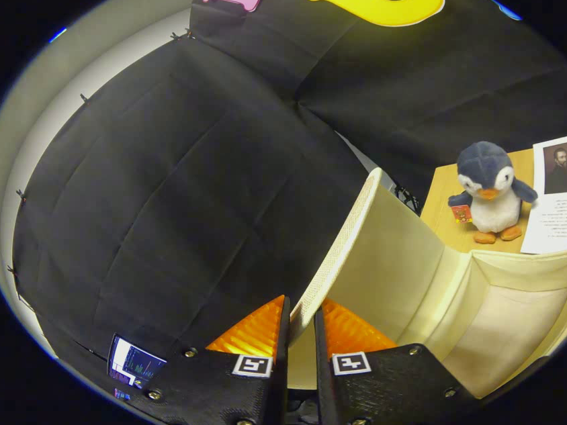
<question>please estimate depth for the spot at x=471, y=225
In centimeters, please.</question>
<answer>about 39 cm</answer>
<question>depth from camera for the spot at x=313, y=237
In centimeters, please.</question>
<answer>about 86 cm</answer>
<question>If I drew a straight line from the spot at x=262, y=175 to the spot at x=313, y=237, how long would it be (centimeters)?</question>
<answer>about 34 cm</answer>
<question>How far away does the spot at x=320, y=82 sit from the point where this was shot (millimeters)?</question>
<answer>about 702 mm</answer>
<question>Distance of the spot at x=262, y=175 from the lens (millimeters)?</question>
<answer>about 812 mm</answer>
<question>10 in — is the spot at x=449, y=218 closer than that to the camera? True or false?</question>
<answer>false</answer>
